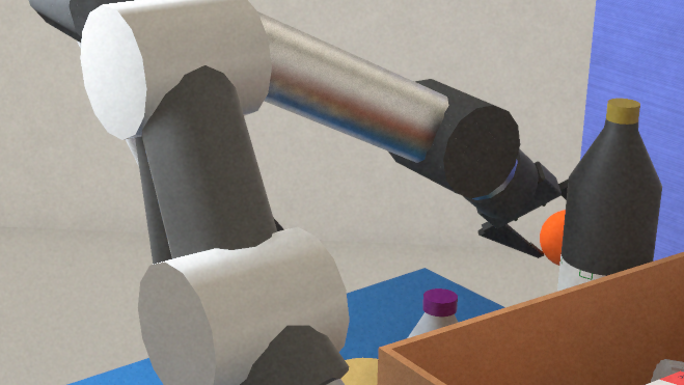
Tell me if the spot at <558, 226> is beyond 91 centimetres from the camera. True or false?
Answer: true
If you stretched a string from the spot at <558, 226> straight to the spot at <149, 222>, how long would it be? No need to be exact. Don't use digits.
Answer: fifty-eight centimetres
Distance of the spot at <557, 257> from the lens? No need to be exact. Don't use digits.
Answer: one hundred forty-two centimetres
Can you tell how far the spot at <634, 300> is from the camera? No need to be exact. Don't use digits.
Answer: one hundred twenty-one centimetres
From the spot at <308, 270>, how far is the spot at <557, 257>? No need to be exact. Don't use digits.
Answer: sixty-two centimetres
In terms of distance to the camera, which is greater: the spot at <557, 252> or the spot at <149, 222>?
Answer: the spot at <557, 252>
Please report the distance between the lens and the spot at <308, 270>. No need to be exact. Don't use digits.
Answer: eighty-five centimetres
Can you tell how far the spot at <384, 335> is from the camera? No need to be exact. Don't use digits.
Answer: one hundred forty-three centimetres
